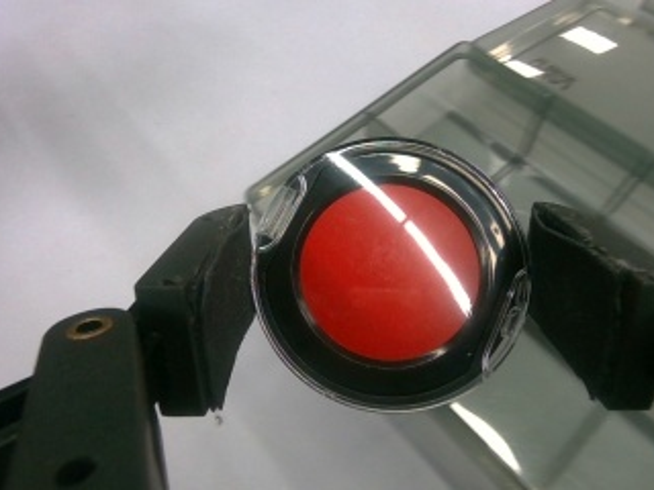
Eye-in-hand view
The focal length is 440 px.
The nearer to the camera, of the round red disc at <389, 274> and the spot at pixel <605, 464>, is the round red disc at <389, 274>.
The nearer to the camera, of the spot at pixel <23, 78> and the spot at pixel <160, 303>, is the spot at pixel <160, 303>.
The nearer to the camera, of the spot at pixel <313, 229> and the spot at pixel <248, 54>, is the spot at pixel <313, 229>.
